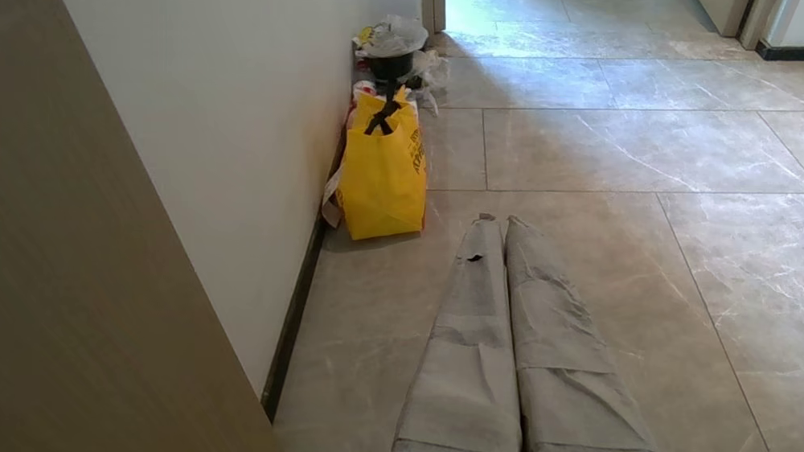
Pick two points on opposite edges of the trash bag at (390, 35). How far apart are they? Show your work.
Physical span: about 20.5 cm
Edges: (355, 42), (426, 29)
Span in pixels = sqrt((426 - 355)^2 + (42 - 29)^2) = 72 px
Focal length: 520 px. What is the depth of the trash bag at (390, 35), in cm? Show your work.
Depth = focal length * physical span / span in pixels = 520 * 20.5 / 72 = 148.1 cm
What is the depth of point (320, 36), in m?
1.15
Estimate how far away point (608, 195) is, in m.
1.25
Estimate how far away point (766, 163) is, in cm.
134.5
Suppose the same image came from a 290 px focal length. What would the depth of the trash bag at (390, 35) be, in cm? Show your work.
Depth = focal length * physical span / span in pixels = 290 * 20.5 / 72 = 82.6 cm
